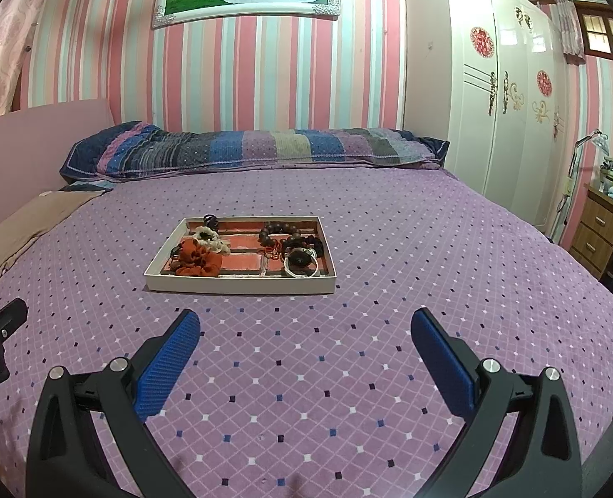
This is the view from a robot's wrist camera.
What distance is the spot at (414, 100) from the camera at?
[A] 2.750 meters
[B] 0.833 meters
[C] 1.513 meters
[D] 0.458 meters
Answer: C
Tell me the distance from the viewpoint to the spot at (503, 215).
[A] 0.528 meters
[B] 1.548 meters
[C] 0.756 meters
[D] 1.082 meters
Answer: C
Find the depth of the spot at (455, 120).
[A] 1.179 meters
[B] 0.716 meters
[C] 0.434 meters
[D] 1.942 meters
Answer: A
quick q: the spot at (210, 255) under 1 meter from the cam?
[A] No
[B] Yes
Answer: B
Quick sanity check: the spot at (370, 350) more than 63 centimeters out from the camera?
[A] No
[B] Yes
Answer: A
